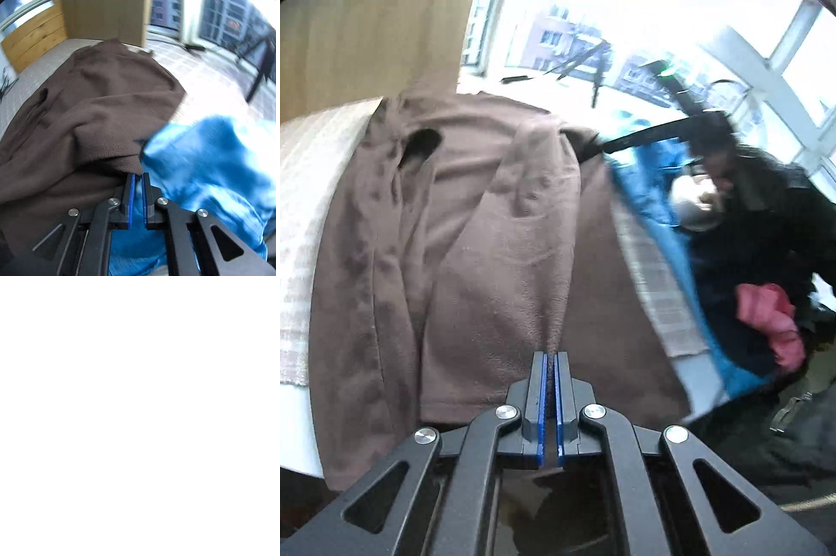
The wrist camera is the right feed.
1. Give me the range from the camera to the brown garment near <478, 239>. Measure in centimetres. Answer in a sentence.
From where the picture was taken, the brown garment near <478, 239> is about 20.4 centimetres away.
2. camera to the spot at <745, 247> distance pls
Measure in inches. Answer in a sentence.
The spot at <745, 247> lies at roughly 10.8 inches from the camera.
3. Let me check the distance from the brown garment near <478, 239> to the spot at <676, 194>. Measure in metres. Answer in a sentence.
A string stretched from the brown garment near <478, 239> to the spot at <676, 194> would measure 0.272 metres.
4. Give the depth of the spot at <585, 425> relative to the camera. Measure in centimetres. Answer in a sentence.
The spot at <585, 425> lies at roughly 7.6 centimetres from the camera.
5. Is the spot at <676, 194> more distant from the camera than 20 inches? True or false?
false
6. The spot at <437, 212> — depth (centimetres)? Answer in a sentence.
In this image, the depth of the spot at <437, 212> is roughly 23.6 centimetres.
